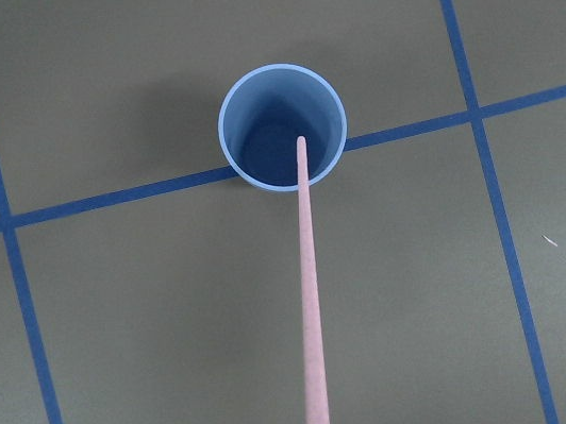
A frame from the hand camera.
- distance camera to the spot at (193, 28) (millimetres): 407
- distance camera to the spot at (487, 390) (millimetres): 412
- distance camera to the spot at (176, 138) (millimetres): 403
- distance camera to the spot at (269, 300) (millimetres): 403
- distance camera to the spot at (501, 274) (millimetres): 416
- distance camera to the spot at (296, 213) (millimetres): 407
